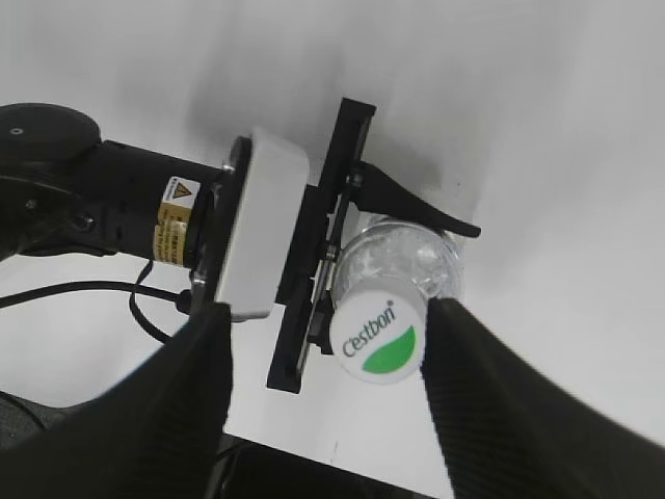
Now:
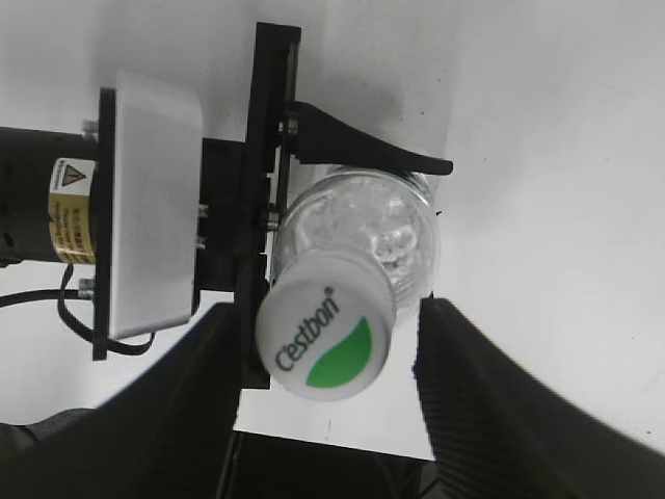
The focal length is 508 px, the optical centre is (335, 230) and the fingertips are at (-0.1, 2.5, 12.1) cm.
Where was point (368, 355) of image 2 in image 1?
[410, 353]
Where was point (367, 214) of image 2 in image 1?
[410, 257]
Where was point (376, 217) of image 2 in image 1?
[418, 260]
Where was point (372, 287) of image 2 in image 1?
[419, 306]
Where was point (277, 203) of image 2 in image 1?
[334, 238]
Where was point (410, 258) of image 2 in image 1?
[441, 293]
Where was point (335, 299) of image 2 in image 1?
[393, 310]
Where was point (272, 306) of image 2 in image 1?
[346, 307]
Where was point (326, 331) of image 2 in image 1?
[383, 331]
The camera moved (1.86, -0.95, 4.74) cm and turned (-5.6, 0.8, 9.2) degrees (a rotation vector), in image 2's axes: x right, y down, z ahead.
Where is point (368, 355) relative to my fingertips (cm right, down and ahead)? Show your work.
In image 1: (410, 353)
Lens distortion: small
With the camera's turn undone = (410, 353) rotated by (5.6, -0.8, -9.2) degrees = (416, 289)
Parallax in y = 289 - 355 = -66 px
Pixels from centre = 289 - 230 = 59 px
Depth = (focal length * move down - pixels from centre * move ahead) / parallax = (508 * (-0.95) - 59 * 4.74) / (-66) = (-482.6 - 279.66) / (-66) = -762.26 / (-66) = 11.5 cm
Right of the camera = (x - centre x) * depth / focal length = (368 - 335) * 11.5 / 508 = 0.7 cm
Down from the camera = (y - centre y) * depth / focal length = (355 - 230) * 11.5 / 508 = 2.8 cm
Offset = (right, down, depth) - fingertips = (0.7, 2.8, 11.5) - (-0.1, 2.5, 12.1) = (0.8, 0.3, -0.6) cm
Between the fingers? yes
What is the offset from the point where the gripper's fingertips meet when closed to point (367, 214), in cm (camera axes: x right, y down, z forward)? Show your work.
In image 1: (410, 257)
Lens distortion: small
With the camera's turn undone = (410, 257) rotated by (5.6, -0.8, -9.2) degrees = (402, 196)
Parallax in x = 402 - 367 = 35 px
Pixels from centre = 402 - 335 = 67 px
Depth = (focal length * move right - pixels from centre * move ahead) / parallax = (508 * 1.86 - 67 * 4.74) / 35 = (944.88 - 317.58) / 35 = 627.3 / 35 = 17.9 cm
Right of the camera = (x - centre x) * depth / focal length = (367 - 335) * 17.9 / 508 = 1.1 cm
Down from the camera = (y - centre y) * depth / focal length = (214 - 230) * 17.9 / 508 = -0.6 cm
Offset = (right, down, depth) - fingertips = (1.1, -0.6, 17.9) - (-0.1, 2.5, 12.1) = (1.2, -3.1, 5.8) cm
Between the fingers? no
